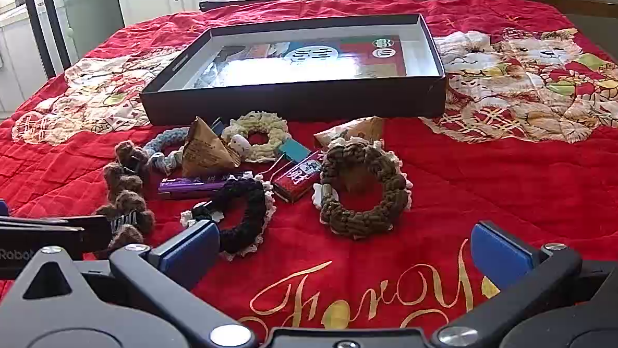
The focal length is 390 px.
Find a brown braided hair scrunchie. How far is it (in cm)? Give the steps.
Pixel: (355, 151)
Endpoints: (364, 237), (367, 142)
Apparent size = √((367 - 364)² + (237 - 142)²) = 95 px
Actual size ≈ 6.5 cm
Distance = focal length · actual size / apparent size = 390 · 6.5 / 95 = 26.7 cm
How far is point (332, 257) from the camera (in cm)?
23.2
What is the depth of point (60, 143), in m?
0.385
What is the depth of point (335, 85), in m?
0.358
